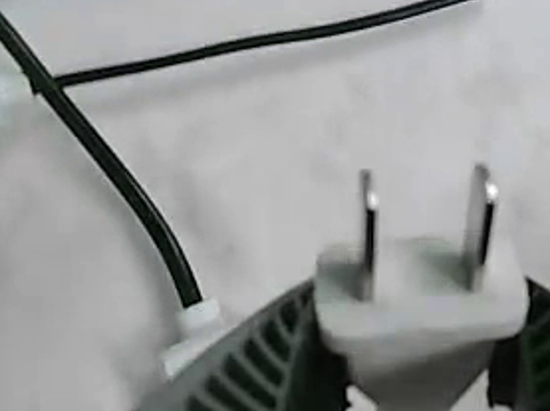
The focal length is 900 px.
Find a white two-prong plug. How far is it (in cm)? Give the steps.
Pixel: (423, 304)
Edge pixels: (329, 347), (526, 284)
Size in the image = sqrt((526 - 329)^2 + (347 - 284)^2) = 207 px
True size: about 2.7 cm
Distance = focal length * true size / size in the image = 900 * 2.7 / 207 = 11.7 cm
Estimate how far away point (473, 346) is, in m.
0.118
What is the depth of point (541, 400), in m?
0.104
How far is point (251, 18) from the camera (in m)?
0.263
